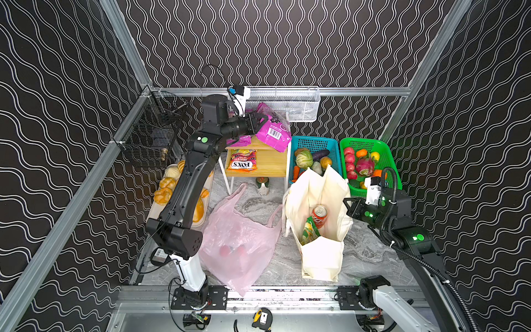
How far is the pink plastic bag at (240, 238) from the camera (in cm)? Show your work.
Opposite edges: (209, 221), (271, 255)
Actual size ≈ 29.9 cm
Size in pixels = √((271 − 209)² + (255 − 221)²) = 71 px
Focal length ≈ 210 px
Distance from the camera = focal length × actual size ÷ size in pixels = 210 × 29.9 ÷ 71 = 88.4 cm
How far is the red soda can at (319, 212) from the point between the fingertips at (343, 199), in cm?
15.8
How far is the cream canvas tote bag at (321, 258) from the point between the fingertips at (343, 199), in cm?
21.7
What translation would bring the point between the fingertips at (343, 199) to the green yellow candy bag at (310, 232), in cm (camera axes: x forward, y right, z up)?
9.4, -9.5, -14.3
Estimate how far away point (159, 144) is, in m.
0.868
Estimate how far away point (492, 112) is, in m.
0.605
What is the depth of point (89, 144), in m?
0.632
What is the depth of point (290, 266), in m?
0.838
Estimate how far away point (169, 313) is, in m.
0.722
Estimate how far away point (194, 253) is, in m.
0.518
